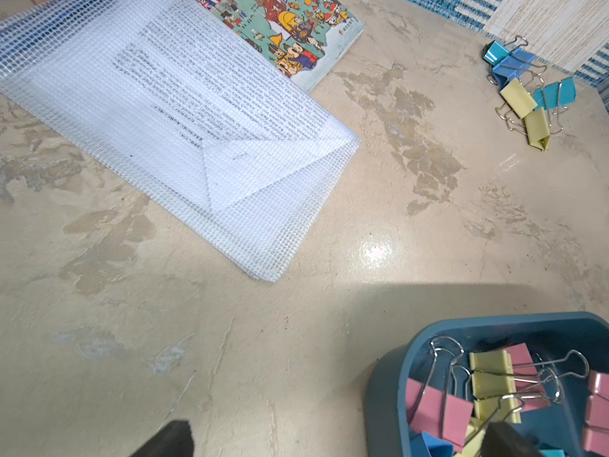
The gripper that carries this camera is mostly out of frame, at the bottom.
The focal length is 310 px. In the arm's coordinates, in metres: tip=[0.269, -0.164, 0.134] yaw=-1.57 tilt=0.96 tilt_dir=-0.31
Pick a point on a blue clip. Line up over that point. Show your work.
Blue clip: at (432, 453)
Spot straight below the gripper: (267, 424)
Offset right in the image ≈ 0.098 m
Offset up in the image ≈ -0.016 m
Image right, in the arm's axes = (cos(yaw), sin(yaw)) = (cos(-1.57), sin(-1.57)) = (0.001, -1.000)
Image up, in the arm's axes = (-sin(yaw), cos(yaw)) = (1.000, 0.001)
Move = offset right * image right + offset up * image up = 0.098 * (0.001, -1.000) + (-0.016) * (1.000, 0.001) = (-0.016, -0.098) m
Target = tip + move = (0.269, -0.164) + (-0.016, -0.098) = (0.253, -0.262) m
Distance to move = sqrt((-0.016)^2 + (-0.098)^2) = 0.099 m
Lined up before the move (within 0.02 m)? 0.099 >= 0.02, so no
